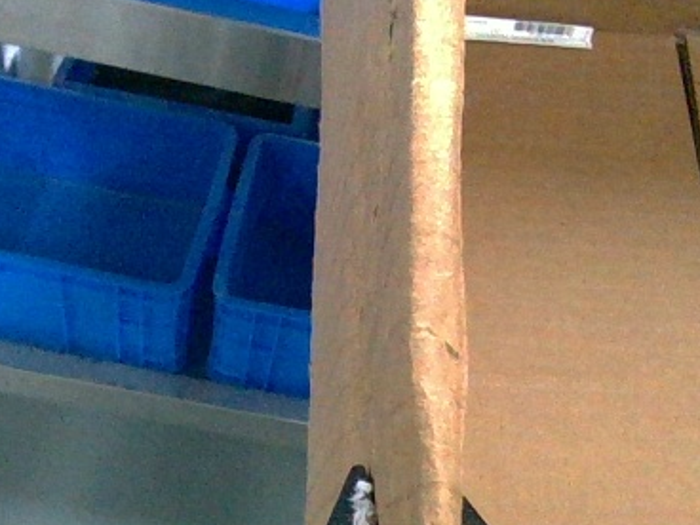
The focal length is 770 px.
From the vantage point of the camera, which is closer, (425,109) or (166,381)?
(425,109)

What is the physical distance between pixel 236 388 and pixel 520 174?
0.661m

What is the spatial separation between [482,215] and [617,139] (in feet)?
0.233

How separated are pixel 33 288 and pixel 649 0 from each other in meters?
0.713

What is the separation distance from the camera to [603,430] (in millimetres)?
270

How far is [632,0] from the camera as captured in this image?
330 mm

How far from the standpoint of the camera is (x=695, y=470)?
0.268 meters

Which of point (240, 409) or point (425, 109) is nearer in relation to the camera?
point (425, 109)

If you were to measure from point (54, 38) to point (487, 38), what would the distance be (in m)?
0.388

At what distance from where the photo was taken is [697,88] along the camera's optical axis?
33.7 cm

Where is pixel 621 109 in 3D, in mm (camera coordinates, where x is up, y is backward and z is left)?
(63, -329, -113)

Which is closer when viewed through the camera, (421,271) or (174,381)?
(421,271)

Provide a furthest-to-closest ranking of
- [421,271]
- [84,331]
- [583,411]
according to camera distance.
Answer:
1. [84,331]
2. [583,411]
3. [421,271]

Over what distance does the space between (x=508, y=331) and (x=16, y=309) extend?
734 millimetres

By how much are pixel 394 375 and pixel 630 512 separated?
0.702ft

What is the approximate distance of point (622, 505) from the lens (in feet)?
0.849

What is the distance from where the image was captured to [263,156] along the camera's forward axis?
99.2cm

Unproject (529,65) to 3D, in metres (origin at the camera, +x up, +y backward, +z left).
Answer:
(0.082, -0.331, -0.075)

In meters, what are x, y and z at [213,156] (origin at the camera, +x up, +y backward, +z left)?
(0.140, -1.037, 0.182)

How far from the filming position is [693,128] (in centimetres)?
33.5

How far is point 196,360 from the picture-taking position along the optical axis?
3.040 feet

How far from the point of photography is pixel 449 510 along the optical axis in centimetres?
7.0

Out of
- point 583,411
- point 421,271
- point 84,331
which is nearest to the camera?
point 421,271
